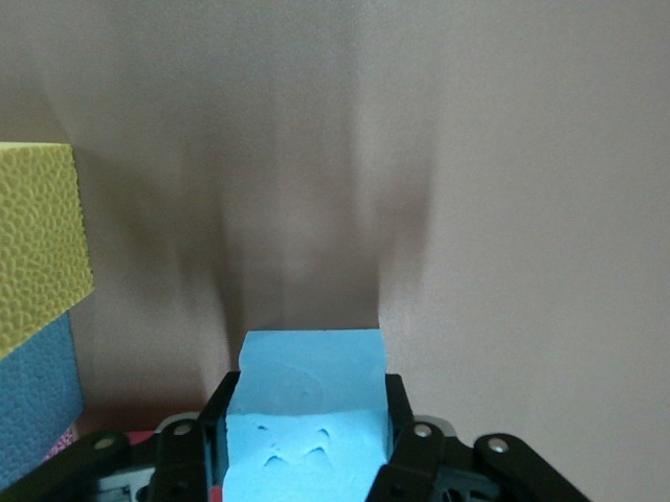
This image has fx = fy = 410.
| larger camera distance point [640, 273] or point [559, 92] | point [640, 273] |
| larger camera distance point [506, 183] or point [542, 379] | point [542, 379] |
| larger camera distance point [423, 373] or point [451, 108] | point [423, 373] |
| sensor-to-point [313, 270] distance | 0.17 m |
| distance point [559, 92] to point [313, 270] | 0.12 m |
